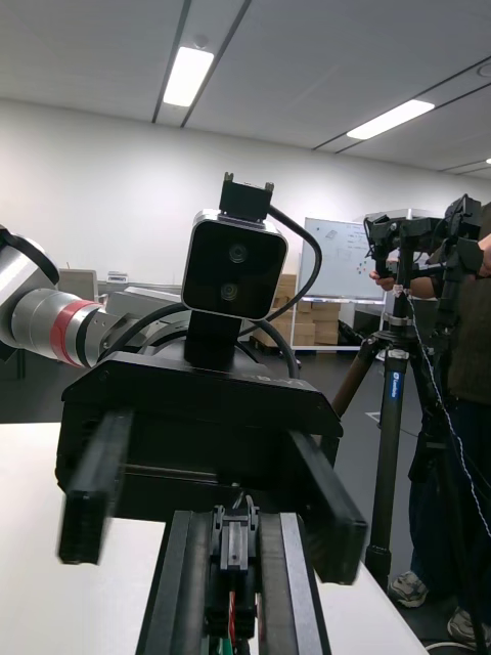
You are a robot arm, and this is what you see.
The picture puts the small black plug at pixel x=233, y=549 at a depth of 0.08 metres.
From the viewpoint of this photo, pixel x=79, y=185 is 4.36 metres away.
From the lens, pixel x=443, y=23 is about 2.66 metres away.
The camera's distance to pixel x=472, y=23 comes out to 2.65 metres.
